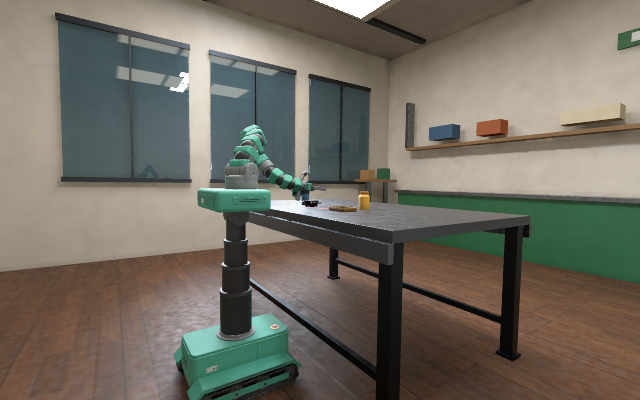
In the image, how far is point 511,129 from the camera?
180.87 inches

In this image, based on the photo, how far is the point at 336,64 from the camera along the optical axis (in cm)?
578.6

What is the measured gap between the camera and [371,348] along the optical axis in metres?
1.937

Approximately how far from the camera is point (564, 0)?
4.028 metres

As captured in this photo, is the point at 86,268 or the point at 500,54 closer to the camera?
the point at 86,268

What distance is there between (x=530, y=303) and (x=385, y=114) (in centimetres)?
472.5

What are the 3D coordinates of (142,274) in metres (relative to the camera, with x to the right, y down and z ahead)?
(-1.940, 0.814, 3.397)

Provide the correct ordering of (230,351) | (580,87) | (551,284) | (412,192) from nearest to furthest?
(230,351) < (551,284) < (580,87) < (412,192)

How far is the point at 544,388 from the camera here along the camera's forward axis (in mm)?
1576

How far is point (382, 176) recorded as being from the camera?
6139mm

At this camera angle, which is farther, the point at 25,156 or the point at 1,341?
the point at 25,156

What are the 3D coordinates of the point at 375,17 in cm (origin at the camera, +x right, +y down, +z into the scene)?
(86.4, -284.0, 483.7)

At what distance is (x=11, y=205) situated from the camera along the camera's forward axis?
3453 millimetres

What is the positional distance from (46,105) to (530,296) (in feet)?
18.045

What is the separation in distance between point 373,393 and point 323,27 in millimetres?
5283

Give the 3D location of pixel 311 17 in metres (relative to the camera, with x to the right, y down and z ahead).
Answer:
(-0.133, -2.853, 4.860)

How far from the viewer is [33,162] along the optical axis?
353.4 centimetres

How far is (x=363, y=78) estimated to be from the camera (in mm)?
6166

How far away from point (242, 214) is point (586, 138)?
14.612 feet

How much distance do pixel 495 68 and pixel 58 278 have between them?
629.1 centimetres

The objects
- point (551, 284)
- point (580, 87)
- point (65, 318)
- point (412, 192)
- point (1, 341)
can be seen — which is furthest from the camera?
point (412, 192)

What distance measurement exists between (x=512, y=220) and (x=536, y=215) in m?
2.969

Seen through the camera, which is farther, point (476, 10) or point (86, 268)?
point (476, 10)
